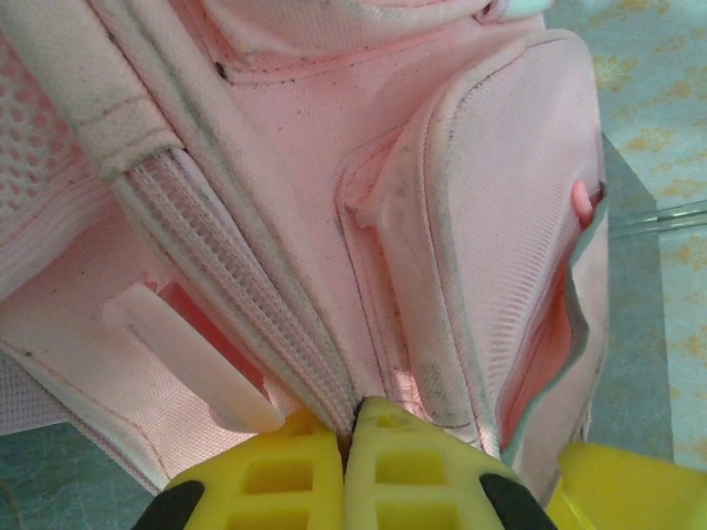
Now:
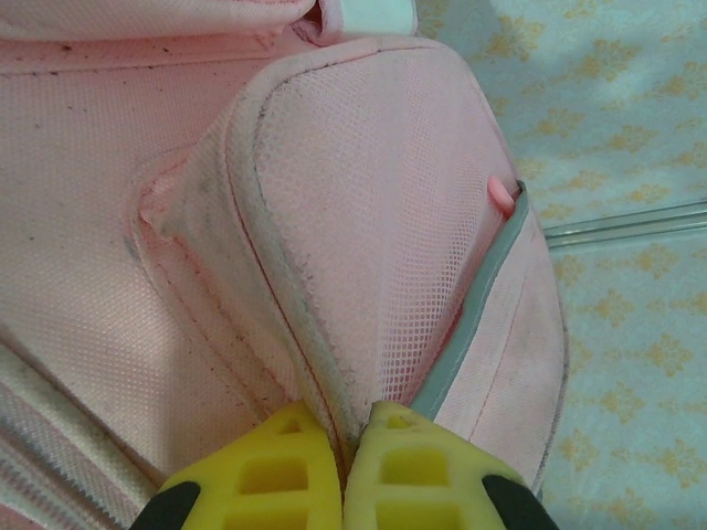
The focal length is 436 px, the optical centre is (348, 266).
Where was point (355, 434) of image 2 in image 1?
on the gripper
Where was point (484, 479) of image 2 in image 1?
on the gripper
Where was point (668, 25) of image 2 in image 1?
out of view
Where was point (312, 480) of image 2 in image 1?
on the gripper
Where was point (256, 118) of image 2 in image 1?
moved
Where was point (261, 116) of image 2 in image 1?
moved
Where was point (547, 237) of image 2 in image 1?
[668, 218]
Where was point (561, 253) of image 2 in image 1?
[686, 235]
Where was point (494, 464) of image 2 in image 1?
on the gripper
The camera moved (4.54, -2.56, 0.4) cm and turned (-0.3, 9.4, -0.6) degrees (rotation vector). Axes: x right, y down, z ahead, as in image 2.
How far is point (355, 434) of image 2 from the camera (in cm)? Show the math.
Match in image 1: it moves with the camera, so can't triangulate
Depth by eye ~ 7.6 cm
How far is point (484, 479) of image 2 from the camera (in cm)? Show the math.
Match in image 1: it moves with the camera, so can't triangulate
Depth by eye ~ 6.2 cm
